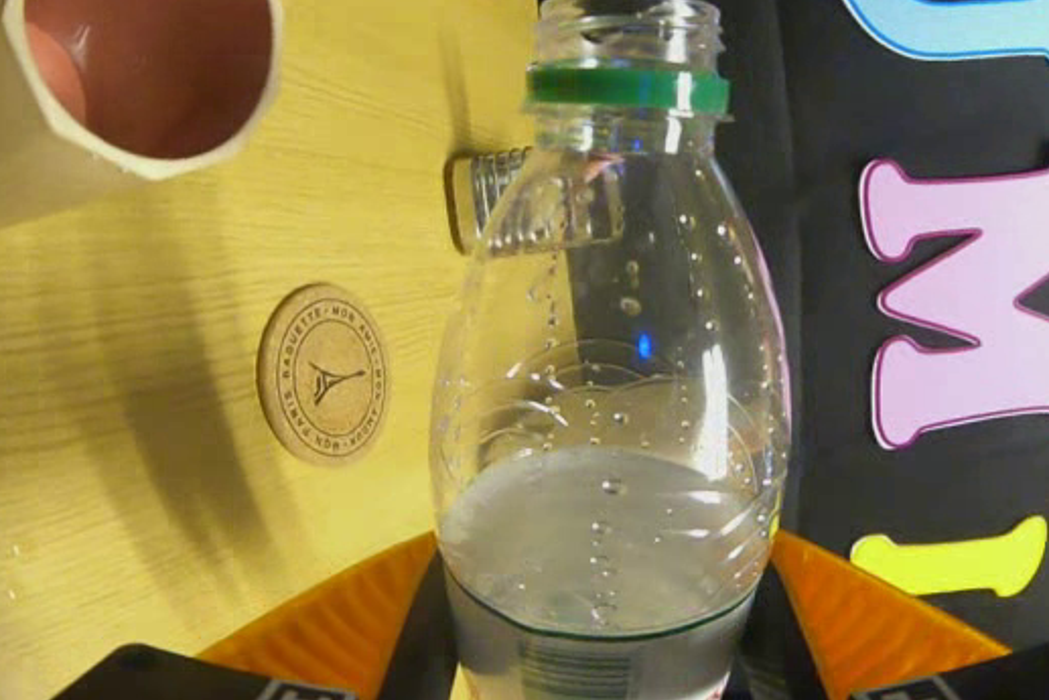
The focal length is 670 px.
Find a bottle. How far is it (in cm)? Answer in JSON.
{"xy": [607, 396], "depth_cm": 9.3}
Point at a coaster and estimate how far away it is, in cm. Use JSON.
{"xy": [323, 372], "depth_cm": 28.5}
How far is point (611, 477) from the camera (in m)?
0.093
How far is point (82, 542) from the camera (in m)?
0.148
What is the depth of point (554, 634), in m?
0.092
